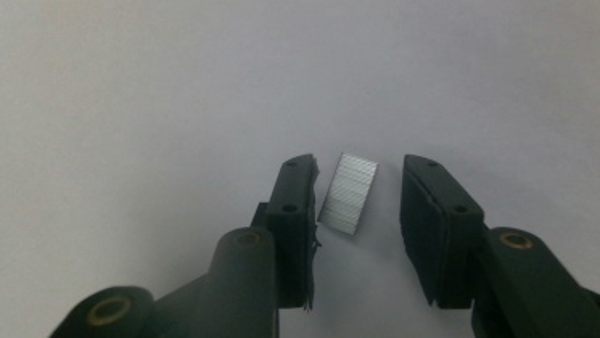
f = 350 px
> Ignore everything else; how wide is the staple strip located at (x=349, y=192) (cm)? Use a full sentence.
The true width of the staple strip located at (x=349, y=192) is 1.3 cm.
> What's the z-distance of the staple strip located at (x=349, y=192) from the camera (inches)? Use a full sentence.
In this image, the depth of the staple strip located at (x=349, y=192) is roughly 4.4 in.
